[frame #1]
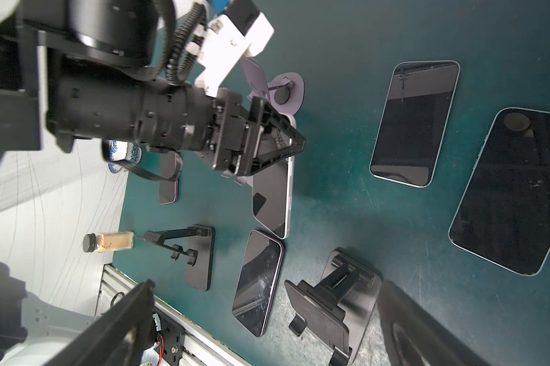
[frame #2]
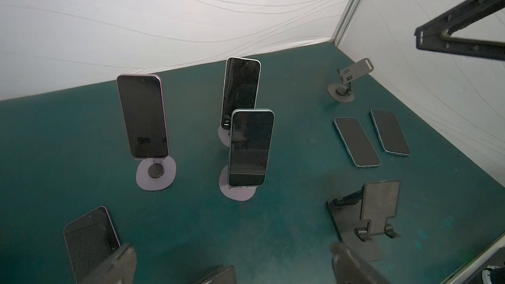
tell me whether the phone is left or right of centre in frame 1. Right.
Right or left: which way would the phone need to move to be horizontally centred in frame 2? Right.
